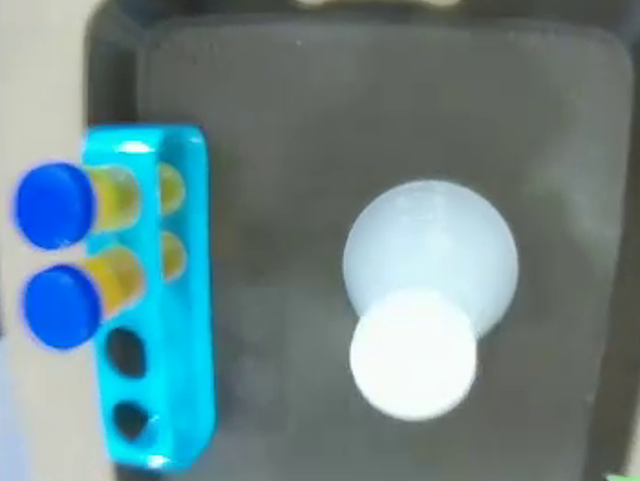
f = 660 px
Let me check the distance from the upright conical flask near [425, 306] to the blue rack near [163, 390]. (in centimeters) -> 16.8 cm
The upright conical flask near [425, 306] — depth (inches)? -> 7.5 in
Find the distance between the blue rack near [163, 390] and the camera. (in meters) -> 0.309 m
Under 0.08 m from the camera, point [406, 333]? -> Nope
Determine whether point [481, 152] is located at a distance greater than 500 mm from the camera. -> Nope
